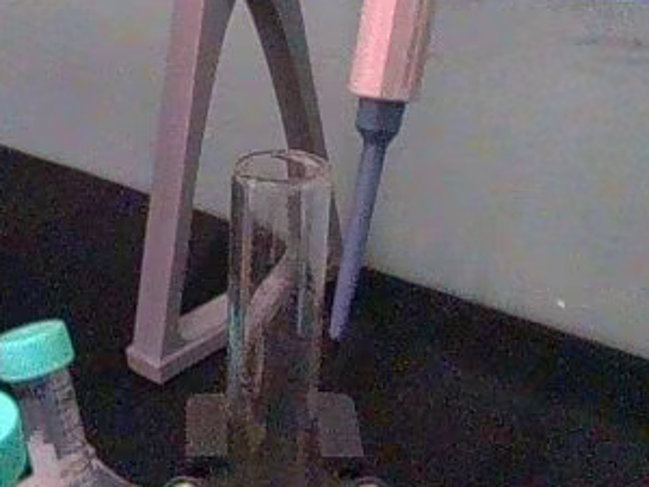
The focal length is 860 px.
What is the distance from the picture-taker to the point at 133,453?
0.384 metres

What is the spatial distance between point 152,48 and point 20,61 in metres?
0.178

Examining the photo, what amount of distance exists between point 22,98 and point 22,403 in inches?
22.13

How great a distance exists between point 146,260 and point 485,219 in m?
0.194

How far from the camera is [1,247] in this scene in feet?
1.899

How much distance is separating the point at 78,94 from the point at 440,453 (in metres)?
0.446

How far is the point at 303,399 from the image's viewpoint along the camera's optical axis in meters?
0.142

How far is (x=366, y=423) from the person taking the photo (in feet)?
1.335

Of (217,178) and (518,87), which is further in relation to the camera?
(217,178)

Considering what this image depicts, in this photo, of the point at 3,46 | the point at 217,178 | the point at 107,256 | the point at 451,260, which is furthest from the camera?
the point at 3,46

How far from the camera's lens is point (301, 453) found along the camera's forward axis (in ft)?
0.476

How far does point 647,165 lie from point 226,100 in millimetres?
281

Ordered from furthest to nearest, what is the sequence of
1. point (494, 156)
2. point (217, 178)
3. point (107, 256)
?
point (217, 178)
point (107, 256)
point (494, 156)

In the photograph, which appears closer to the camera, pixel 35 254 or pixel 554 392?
pixel 554 392

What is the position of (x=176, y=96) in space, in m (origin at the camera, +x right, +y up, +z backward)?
(-0.070, 0.070, -0.396)

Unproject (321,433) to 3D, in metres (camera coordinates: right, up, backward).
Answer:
(-0.001, -0.032, -0.150)

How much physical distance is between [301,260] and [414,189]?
0.387m

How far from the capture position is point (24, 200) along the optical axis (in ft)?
2.151

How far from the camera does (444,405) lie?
1.379 feet

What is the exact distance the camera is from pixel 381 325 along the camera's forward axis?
487 mm

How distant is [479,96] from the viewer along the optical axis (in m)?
0.467

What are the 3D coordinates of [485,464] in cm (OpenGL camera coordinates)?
(6.8, -9.3, -38.5)

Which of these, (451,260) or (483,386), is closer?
(483,386)
